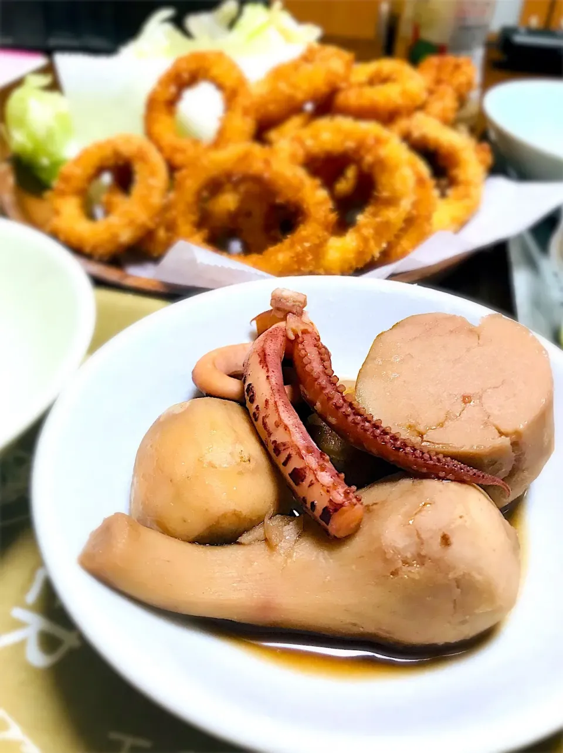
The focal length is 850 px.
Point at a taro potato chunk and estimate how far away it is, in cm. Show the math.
Location: (466, 393)
Edge pixels: (374, 343), (552, 439)
Size in pixels = sqrt((552 - 374)**2 + (439 - 343)**2) = 202 px
Real size ~ 5.3 cm
Depth = focal length * real size / size in pixels = 850 * 5.3 / 202 = 22.3 cm
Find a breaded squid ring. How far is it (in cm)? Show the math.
Location: (274, 181)
Edge pixels: (185, 169), (326, 237)
Size in pixels = sqrt((326 - 185)**2 + (237 - 169)**2) = 157 px
Real size ~ 6.3 cm
Depth = focal length * real size / size in pixels = 850 * 6.3 / 157 = 34.1 cm
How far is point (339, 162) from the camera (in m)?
0.374
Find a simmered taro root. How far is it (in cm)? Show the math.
Location: (326, 577)
Edge pixels: (89, 571), (516, 566)
Size in pixels = sqrt((516 - 89)**2 + (571 - 566)**2) = 427 px
Real size ~ 10.0 cm
Depth = focal length * real size / size in pixels = 850 * 10.0 / 427 = 19.9 cm
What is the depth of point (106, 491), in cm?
22.6
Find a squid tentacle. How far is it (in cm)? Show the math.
Location: (296, 439)
Edge pixels: (252, 345), (341, 537)
Size in pixels = sqrt((341 - 252)**2 + (537 - 345)**2) = 212 px
Real size ~ 5.2 cm
Depth = focal length * real size / size in pixels = 850 * 5.2 / 212 = 20.8 cm
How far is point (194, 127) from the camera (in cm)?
42.8
